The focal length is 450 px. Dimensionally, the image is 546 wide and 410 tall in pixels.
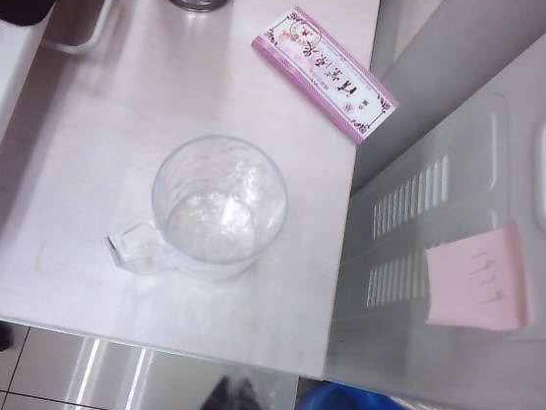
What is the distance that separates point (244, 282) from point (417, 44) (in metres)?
0.273

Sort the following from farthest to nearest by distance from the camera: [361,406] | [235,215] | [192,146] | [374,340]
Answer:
[361,406], [374,340], [235,215], [192,146]

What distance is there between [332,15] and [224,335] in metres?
0.306

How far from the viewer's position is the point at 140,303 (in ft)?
1.048

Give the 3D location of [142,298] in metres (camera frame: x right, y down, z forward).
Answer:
(-0.094, 0.067, 0.321)

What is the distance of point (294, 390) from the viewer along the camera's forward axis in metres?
0.936

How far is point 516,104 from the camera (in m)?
0.348

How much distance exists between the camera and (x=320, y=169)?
377 mm

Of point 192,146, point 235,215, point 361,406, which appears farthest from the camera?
point 361,406

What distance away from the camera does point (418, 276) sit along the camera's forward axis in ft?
1.447

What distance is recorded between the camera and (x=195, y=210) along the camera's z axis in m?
0.346

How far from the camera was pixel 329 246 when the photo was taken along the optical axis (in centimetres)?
35.9

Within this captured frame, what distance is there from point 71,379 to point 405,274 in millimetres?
788

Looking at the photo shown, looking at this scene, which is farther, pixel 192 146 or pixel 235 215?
pixel 235 215

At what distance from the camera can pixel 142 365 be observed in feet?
3.176

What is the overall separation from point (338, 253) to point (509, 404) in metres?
0.152

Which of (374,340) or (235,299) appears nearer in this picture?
(235,299)

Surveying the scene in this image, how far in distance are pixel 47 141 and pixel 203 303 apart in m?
0.169

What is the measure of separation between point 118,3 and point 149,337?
278mm

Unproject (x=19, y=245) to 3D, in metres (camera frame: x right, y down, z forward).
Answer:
(-0.178, 0.028, 0.315)

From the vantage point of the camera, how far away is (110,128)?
35.2cm

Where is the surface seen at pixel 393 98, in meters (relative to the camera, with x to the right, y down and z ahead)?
(0.109, -0.096, 0.407)
